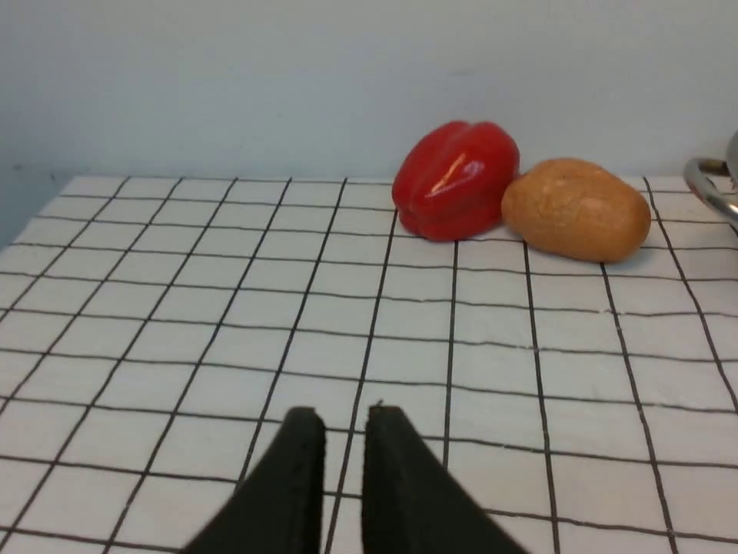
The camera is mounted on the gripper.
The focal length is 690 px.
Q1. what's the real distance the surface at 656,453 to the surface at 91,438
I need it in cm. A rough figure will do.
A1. 27 centimeters.

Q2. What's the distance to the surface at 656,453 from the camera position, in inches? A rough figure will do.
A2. 13 inches.

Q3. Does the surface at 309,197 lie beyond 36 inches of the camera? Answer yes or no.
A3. No.

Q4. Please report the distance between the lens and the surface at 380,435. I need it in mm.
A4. 102 millimeters.

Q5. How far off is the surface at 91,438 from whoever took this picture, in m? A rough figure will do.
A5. 0.34 meters.

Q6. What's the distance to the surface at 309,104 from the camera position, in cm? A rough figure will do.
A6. 56 centimeters.

